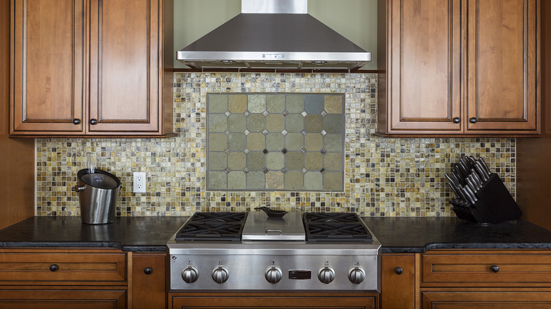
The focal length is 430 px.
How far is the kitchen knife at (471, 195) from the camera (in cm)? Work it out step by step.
Edges: (465, 185), (475, 202)
Physical span across the line of sight: about 11.0 cm
Apparent span = sqrt((475 - 465)^2 + (202 - 185)^2) = 20 px
Depth = focal length * physical span / apparent span = 430 * 11.0 / 20 = 236.5 cm
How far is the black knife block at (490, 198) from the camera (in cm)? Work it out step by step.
Edges: (457, 216), (505, 186)
Physical span across the line of sight: about 32.0 cm
Apparent span = sqrt((505 - 457)^2 + (216 - 186)^2) = 57 px
Depth = focal length * physical span / apparent span = 430 * 32.0 / 57 = 241.4 cm
